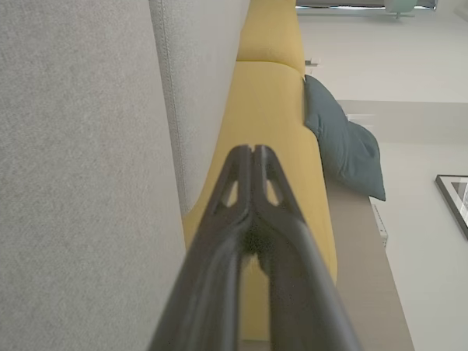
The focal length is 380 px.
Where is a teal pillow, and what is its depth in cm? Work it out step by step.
Pixel: (347, 143)
Opposite edges: (322, 86), (365, 194)
Size in pixels = √((365 − 322)² + (194 − 86)²) = 116 px
Physical size ≈ 45.8 cm
Depth = focal length × physical size ÷ size in pixels = 380 × 45.8 ÷ 116 = 150.0 cm
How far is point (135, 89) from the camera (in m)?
0.337
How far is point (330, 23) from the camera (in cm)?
332.5
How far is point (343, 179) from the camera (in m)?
1.426
